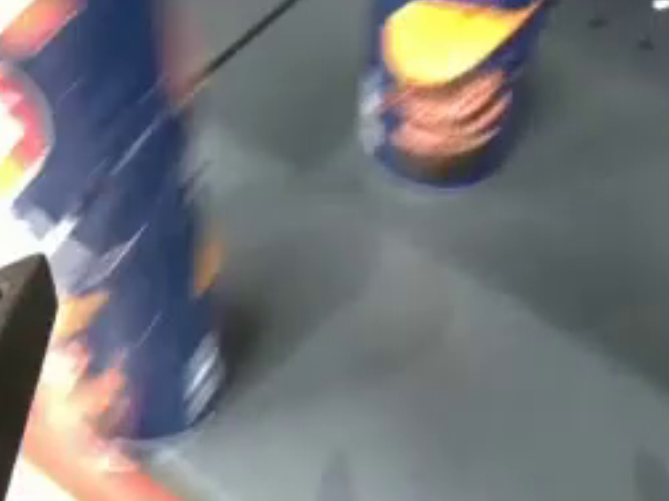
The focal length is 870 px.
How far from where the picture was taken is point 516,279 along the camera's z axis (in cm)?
35.4

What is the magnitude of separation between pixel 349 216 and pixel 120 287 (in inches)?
6.58

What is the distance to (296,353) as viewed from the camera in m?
0.33

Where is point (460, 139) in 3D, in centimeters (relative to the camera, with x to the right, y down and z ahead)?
(5.0, -4.3, 35.5)

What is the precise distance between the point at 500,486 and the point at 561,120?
0.611 feet

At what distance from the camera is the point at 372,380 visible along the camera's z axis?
1.062 feet

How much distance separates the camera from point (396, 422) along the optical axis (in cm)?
31.3

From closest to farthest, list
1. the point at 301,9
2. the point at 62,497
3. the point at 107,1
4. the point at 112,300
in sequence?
the point at 107,1
the point at 112,300
the point at 62,497
the point at 301,9

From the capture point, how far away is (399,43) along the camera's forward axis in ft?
1.08

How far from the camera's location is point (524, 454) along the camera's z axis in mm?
307

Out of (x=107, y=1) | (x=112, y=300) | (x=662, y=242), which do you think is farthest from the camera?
(x=662, y=242)

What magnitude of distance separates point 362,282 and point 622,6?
19.0cm

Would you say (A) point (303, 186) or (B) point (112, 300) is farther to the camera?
(A) point (303, 186)

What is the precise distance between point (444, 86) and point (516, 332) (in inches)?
3.82

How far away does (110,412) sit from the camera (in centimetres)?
27.5

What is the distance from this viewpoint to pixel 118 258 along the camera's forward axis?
8.29 inches

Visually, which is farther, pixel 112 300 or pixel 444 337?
pixel 444 337

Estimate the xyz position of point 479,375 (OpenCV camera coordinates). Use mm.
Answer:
(53, 47, 326)

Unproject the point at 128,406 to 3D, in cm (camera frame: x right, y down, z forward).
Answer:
(-6.5, 5.0, 27.2)

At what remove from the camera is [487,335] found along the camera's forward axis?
0.34m

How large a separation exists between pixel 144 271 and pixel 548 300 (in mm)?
184

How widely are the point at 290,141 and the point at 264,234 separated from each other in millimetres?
55

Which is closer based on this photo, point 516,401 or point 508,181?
point 516,401
